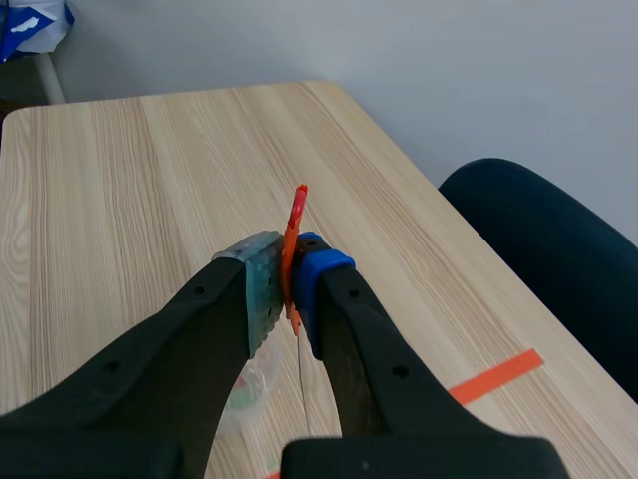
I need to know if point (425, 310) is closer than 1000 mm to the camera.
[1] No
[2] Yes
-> 2
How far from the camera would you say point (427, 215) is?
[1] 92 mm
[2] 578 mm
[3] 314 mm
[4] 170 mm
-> 2
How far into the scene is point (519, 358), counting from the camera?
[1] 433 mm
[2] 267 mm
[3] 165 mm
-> 1
